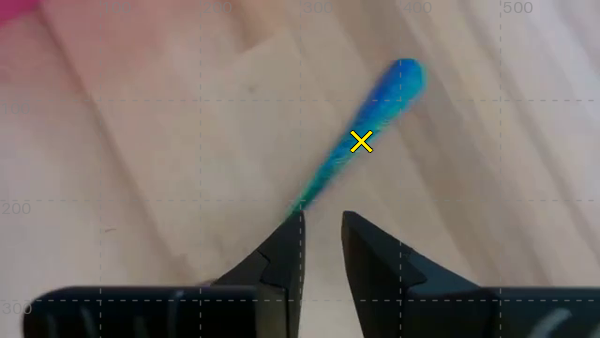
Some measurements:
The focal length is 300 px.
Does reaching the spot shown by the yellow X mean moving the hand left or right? right
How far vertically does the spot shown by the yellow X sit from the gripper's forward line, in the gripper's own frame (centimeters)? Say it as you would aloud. two centimetres up
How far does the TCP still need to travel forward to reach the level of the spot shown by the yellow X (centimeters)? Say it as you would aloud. three centimetres
